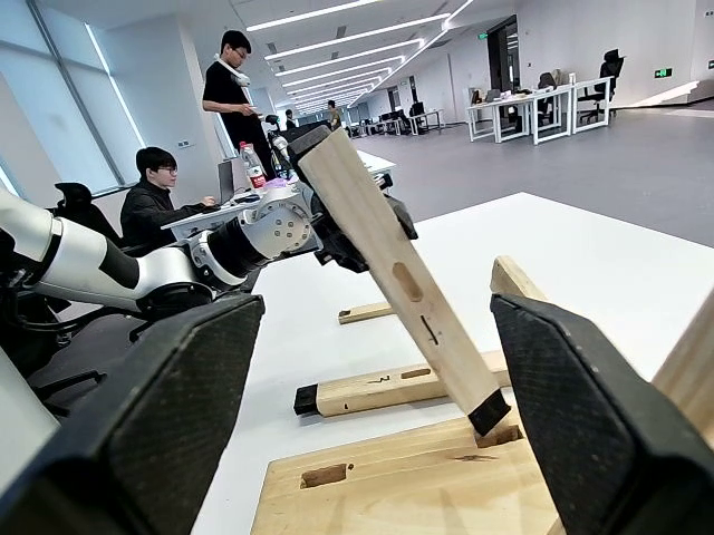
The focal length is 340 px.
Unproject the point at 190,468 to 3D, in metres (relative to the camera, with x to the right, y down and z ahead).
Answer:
(-0.035, 0.036, 0.066)

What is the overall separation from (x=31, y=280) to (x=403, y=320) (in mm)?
309

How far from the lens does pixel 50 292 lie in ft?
0.97

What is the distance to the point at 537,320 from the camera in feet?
0.25

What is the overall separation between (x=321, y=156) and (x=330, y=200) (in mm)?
27

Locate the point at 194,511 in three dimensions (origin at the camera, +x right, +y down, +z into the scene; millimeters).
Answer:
(-35, 45, 68)

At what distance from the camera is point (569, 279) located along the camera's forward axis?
47.4 centimetres

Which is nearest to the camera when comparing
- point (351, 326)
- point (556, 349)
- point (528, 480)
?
point (556, 349)

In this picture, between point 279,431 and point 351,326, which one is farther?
point 351,326

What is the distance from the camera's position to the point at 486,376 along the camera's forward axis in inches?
9.75

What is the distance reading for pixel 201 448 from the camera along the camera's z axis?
0.07m

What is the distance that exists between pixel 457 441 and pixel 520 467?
46 millimetres

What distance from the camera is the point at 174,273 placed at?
34.5 centimetres

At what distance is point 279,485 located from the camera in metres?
0.27

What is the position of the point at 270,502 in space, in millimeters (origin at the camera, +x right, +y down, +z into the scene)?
(-76, 165, 256)

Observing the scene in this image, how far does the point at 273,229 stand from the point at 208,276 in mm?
91

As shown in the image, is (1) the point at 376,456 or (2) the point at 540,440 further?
(1) the point at 376,456

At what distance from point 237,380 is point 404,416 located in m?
0.28

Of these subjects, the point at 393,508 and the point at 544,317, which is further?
the point at 393,508

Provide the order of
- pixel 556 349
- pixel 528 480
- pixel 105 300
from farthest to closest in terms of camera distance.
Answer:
pixel 105 300, pixel 528 480, pixel 556 349

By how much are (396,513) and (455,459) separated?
5.5cm

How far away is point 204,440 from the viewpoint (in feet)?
0.23

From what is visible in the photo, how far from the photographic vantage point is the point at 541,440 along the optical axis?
75mm
